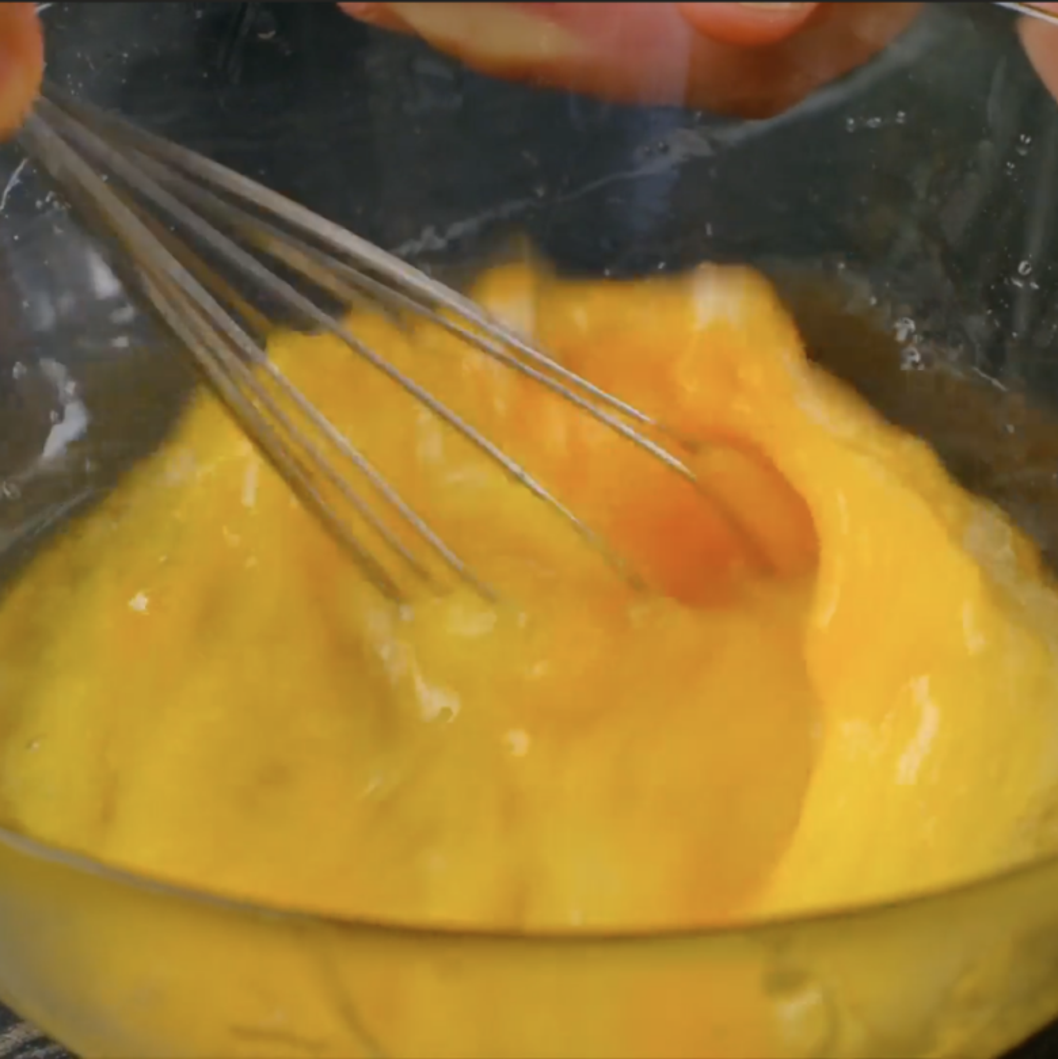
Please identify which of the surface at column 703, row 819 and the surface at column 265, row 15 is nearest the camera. The surface at column 703, row 819
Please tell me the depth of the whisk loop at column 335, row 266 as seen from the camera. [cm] Roughly 34.4 centimetres
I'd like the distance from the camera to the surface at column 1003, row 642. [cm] Roughly 31.3 centimetres
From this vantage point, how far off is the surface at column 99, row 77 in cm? Roughly 34.9 centimetres
